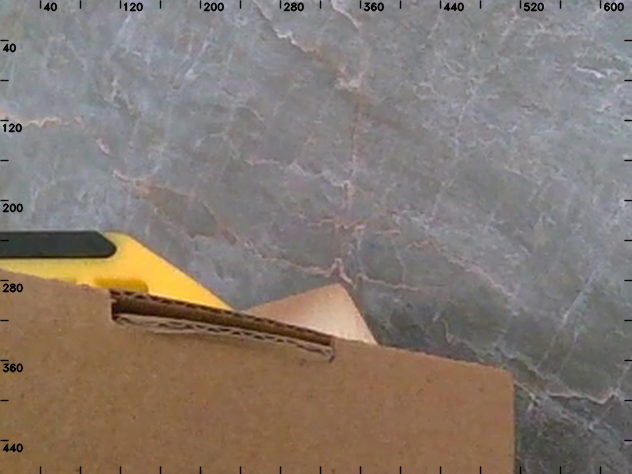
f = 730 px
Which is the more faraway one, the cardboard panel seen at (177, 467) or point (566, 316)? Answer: Point (566, 316).
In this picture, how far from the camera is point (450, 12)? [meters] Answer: 0.249m.
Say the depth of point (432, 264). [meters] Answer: 0.240m.
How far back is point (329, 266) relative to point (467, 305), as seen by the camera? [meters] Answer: 0.038m.
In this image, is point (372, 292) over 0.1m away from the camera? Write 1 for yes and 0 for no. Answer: 1
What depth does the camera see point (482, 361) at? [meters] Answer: 0.224m.
